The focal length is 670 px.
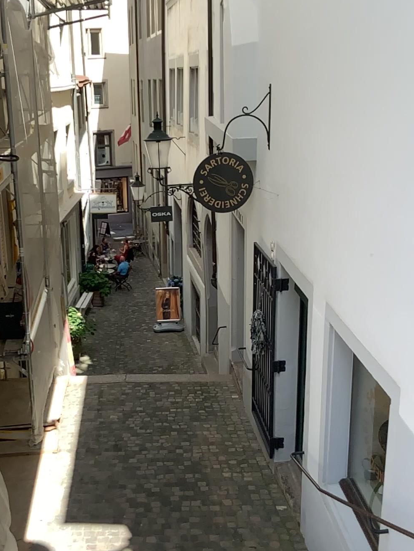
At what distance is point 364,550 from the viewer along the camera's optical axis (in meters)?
4.03

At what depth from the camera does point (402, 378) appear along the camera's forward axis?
330 cm

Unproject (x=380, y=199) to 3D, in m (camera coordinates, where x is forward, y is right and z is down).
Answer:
(3.51, 0.90, -0.39)

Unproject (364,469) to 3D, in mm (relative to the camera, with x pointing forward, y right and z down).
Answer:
(4470, 1037, 1282)

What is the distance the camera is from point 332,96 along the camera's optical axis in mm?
4235

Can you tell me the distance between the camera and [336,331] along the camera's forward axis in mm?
4564

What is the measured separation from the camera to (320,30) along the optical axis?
14.5 feet

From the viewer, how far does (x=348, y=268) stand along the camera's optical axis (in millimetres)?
4078

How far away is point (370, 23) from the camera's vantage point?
11.6 feet

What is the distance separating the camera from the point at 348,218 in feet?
13.2

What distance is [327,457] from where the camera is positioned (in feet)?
16.3
